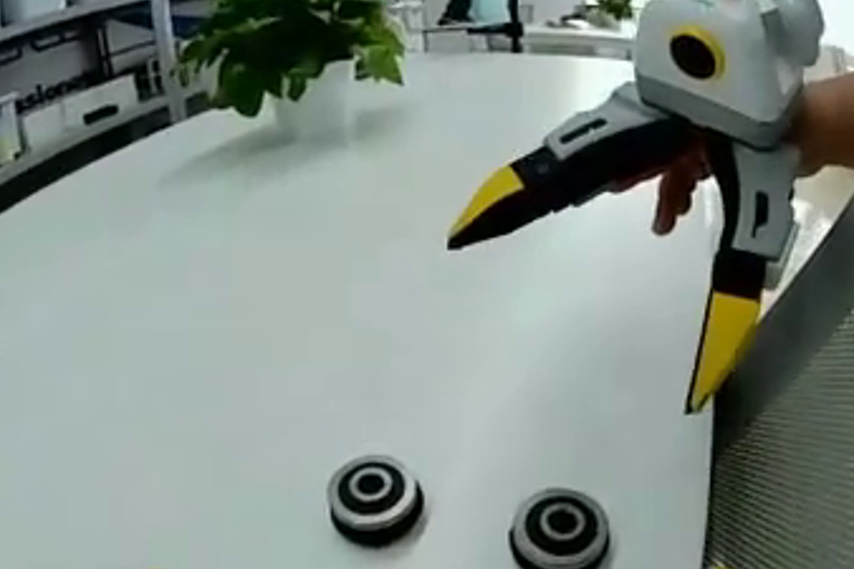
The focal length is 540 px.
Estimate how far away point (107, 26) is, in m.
2.003
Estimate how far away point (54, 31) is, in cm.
161.0
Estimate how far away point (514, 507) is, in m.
0.247
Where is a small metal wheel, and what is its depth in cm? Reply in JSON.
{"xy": [375, 499], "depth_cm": 23.0}
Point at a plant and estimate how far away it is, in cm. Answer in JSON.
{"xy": [274, 36], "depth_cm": 68.0}
